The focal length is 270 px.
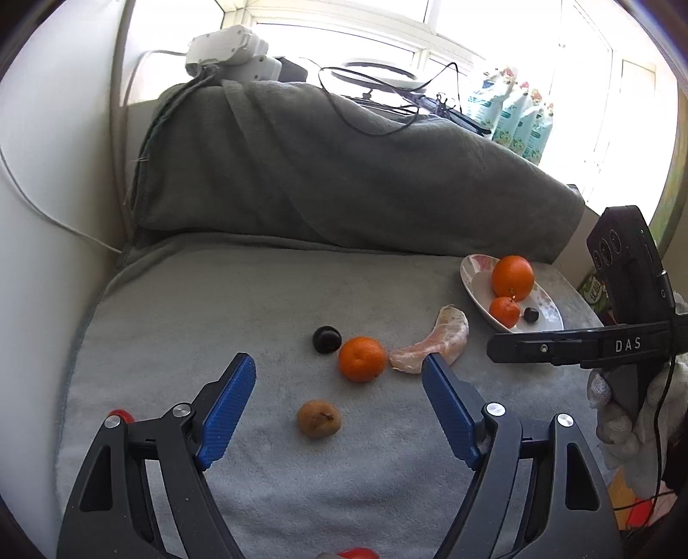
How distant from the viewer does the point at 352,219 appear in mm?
320

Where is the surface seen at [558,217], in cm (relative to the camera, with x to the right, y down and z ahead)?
(45.6, -14.2, 39.4)

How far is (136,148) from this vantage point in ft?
0.680

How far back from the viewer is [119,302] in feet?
0.665

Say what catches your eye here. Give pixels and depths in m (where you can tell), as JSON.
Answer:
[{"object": "peeled pomelo segment", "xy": [434, 347]}, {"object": "grey cushion", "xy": [344, 171], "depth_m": 0.269}, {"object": "dark grape", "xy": [326, 340], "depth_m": 0.216}, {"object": "brown longan", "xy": [319, 418], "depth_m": 0.156}, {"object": "floral plate", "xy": [472, 274], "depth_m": 0.330}, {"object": "small mandarin", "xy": [362, 359], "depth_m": 0.194}]

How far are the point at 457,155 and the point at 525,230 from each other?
9.91 inches

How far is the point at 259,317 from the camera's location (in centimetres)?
23.6

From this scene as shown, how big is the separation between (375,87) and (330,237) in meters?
0.371

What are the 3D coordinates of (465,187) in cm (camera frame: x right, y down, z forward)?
(16.9, -13.2, 30.8)

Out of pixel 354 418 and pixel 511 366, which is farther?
pixel 511 366

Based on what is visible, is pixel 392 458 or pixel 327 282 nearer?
pixel 392 458

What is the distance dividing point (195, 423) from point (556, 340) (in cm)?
17.9

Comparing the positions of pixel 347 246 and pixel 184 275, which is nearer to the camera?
pixel 184 275

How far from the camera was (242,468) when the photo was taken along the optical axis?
132 mm

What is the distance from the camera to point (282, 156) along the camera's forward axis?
252mm

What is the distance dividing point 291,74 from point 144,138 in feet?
0.604

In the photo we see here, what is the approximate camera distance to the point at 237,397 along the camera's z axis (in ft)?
0.299

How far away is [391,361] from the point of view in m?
0.220
